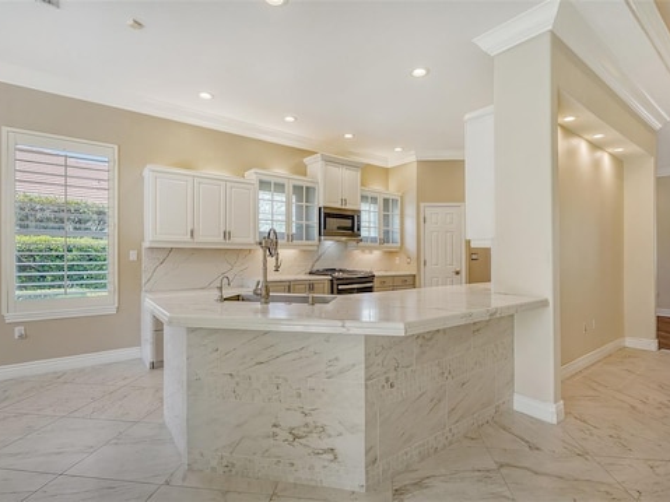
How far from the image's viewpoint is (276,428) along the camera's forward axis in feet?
6.33

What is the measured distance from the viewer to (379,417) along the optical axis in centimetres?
192

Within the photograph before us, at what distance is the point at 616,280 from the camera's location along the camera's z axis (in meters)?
4.45

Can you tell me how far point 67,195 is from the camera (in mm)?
3817

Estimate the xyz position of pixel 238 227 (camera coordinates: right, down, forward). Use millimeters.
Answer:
(-1201, -297, 4593)

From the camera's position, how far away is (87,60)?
344 centimetres

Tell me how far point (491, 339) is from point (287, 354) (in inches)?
59.4

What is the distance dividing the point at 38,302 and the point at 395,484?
148 inches

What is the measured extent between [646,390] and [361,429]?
9.50ft

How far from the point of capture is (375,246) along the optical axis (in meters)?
6.20

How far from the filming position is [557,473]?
6.47 ft

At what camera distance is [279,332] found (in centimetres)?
191

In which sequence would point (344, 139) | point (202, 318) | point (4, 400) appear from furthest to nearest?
point (344, 139), point (4, 400), point (202, 318)

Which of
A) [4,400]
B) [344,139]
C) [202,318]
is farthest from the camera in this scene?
[344,139]

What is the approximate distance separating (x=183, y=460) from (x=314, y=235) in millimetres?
3657

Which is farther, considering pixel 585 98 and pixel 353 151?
pixel 353 151

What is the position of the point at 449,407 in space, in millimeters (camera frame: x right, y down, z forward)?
(718, 980, 2303)

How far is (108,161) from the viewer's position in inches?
160

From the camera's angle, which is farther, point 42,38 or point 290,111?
point 290,111

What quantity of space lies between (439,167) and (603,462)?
498 cm

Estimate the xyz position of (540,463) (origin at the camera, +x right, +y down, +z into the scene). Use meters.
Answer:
(1.16, 1.19, 2.06)

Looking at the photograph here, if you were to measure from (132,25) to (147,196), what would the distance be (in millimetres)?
1726

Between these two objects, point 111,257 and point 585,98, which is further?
point 111,257
